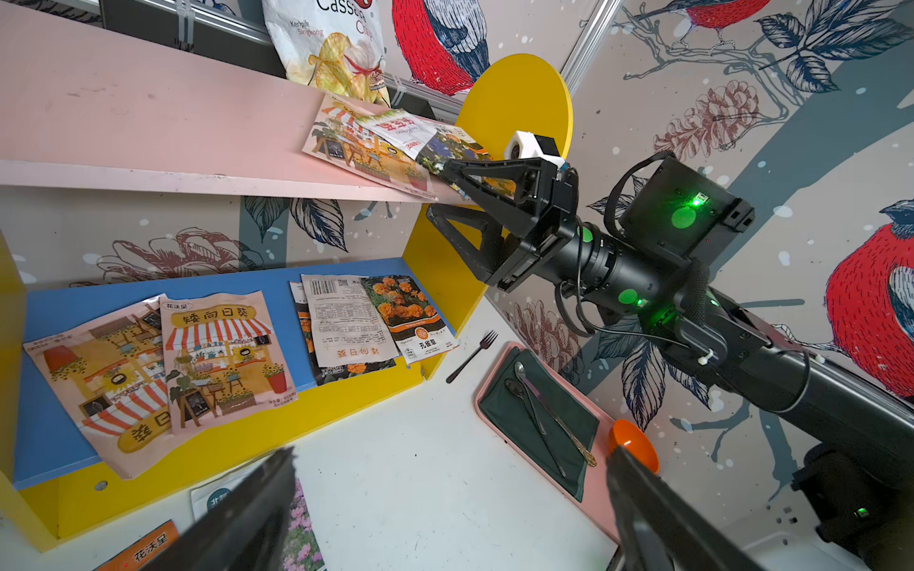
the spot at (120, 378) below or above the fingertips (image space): above
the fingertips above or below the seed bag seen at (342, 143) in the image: below
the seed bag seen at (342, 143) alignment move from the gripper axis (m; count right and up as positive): -0.09, 0.06
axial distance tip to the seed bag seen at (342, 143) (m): 0.24
